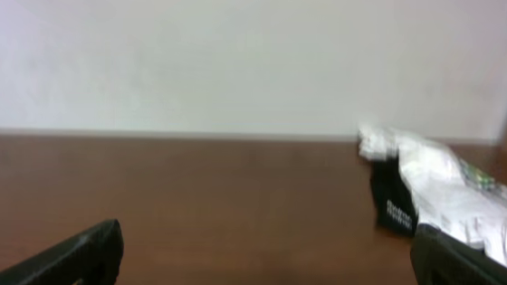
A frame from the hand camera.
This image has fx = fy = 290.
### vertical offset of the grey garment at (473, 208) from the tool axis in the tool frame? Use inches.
down: 6.6in

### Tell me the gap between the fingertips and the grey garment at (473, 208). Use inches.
15.3in

